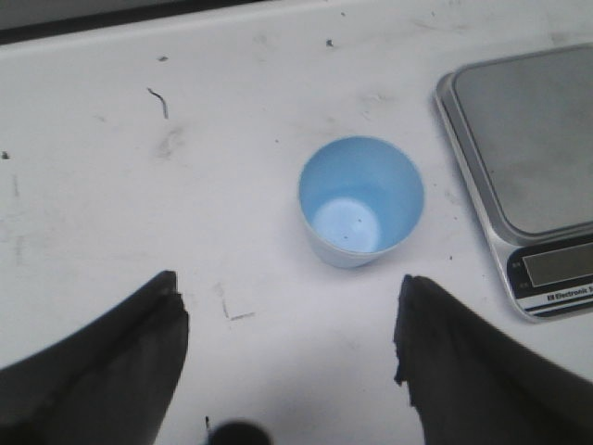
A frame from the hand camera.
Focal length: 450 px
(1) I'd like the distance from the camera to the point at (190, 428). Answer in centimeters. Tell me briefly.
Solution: 29.3 cm, roughly.
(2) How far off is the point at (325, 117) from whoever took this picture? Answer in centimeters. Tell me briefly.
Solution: The camera is 38.0 cm from the point at (325, 117).
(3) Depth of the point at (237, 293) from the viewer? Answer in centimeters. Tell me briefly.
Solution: 32.5 cm or so.
